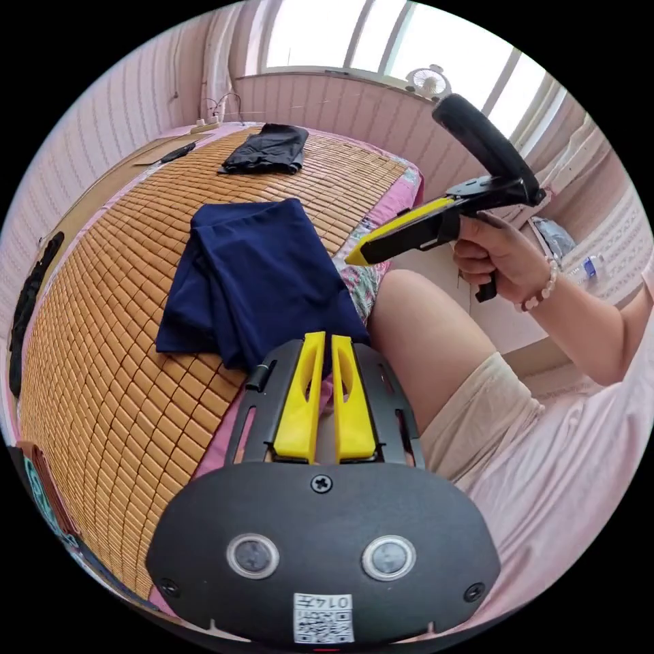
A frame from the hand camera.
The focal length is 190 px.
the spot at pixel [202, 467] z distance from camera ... 0.215 m.
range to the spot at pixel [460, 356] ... 0.261 m.
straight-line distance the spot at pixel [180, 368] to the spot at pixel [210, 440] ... 0.125 m.
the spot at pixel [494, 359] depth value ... 0.238 m.
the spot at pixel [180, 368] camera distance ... 0.259 m.
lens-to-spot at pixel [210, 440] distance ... 0.233 m.
